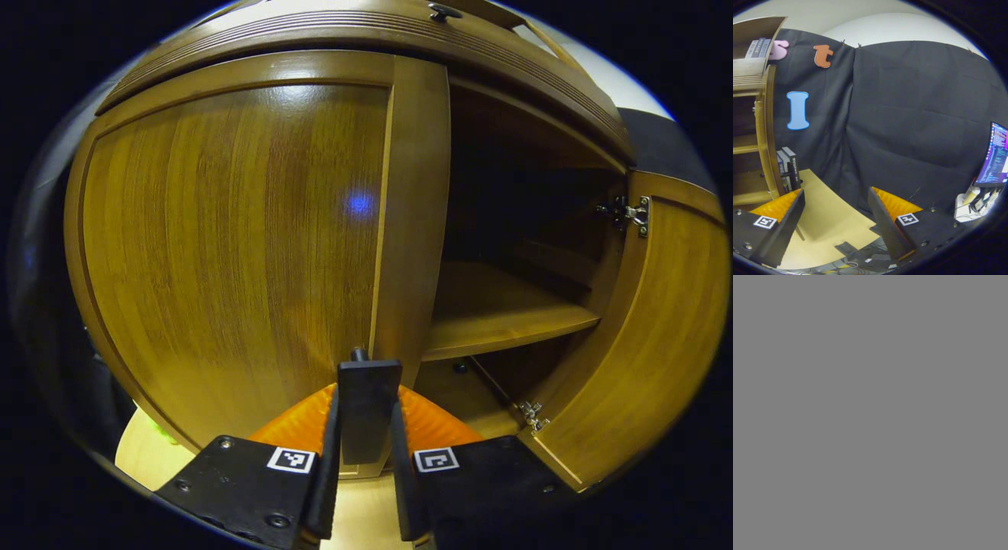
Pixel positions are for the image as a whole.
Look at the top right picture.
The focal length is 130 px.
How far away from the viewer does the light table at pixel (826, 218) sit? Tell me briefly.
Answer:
The light table at pixel (826, 218) is at a depth of 14.8 in.
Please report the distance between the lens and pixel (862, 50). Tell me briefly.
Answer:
The camera is separated from pixel (862, 50) by 33.2 in.
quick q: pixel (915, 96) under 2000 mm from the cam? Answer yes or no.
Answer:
yes
